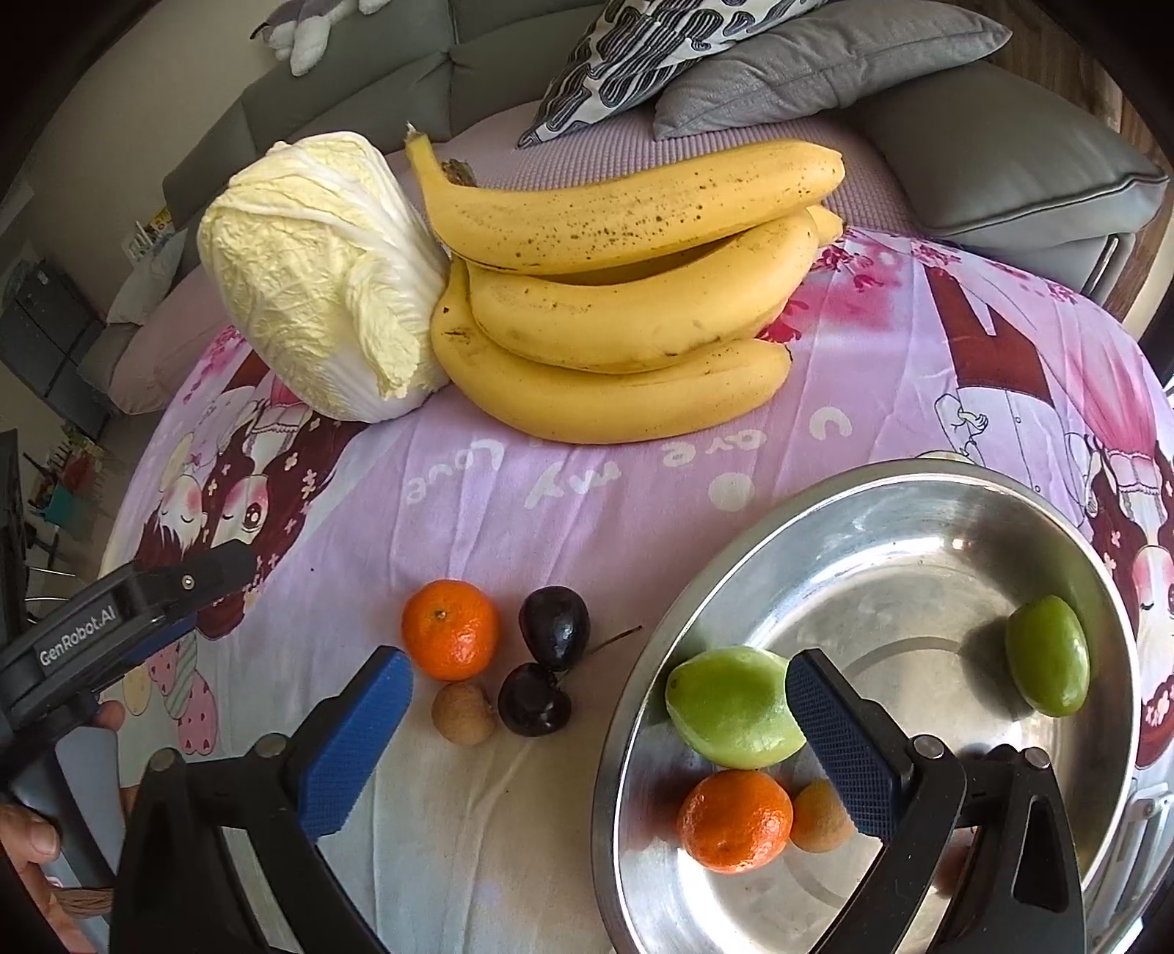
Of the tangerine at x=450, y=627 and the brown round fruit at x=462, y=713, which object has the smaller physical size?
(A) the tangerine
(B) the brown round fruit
(B) the brown round fruit
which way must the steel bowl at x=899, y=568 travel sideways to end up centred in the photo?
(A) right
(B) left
(B) left
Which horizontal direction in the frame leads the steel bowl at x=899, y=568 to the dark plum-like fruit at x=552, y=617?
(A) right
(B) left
(B) left
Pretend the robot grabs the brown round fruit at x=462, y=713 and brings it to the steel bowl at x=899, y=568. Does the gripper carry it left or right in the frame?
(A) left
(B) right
(B) right
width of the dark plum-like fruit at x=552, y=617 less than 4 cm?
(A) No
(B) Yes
(B) Yes
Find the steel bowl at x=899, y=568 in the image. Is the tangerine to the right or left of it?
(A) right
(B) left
(B) left
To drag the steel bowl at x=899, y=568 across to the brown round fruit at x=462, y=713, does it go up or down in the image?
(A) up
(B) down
(B) down
